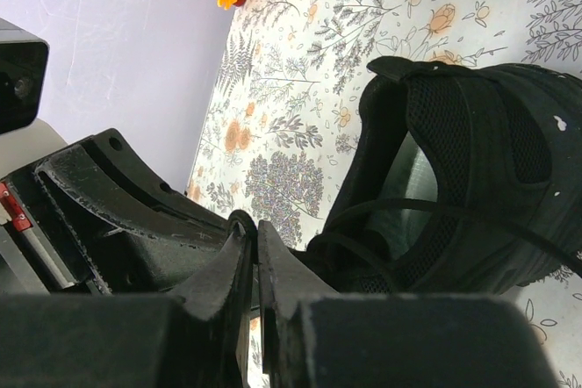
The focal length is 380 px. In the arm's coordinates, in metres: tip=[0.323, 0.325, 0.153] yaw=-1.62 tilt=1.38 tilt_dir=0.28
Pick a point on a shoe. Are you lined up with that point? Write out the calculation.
Shoe: at (510, 176)
Spot straight below the gripper: (355, 239)
Gap right in the image ≈ 0.059 m
Gap up in the image ≈ 0.017 m
Image right, in the arm's axes = (cos(yaw), sin(yaw)) = (cos(-1.62), sin(-1.62)) = (-0.049, -0.999)
Image up, in the arm's axes = (-sin(yaw), cos(yaw)) = (0.999, -0.049)
Move = gap right · image right + gap up · image up = 0.059 · (-0.049, -0.999) + 0.017 · (0.999, -0.049) = (0.014, -0.060) m
New position = tip + move = (0.323, 0.325) + (0.014, -0.060) = (0.337, 0.265) m
Length of the move = √(0.014² + (-0.060)²) = 0.062 m
Lined up (within 0.02 m)? 0.062 ≥ 0.02, so no
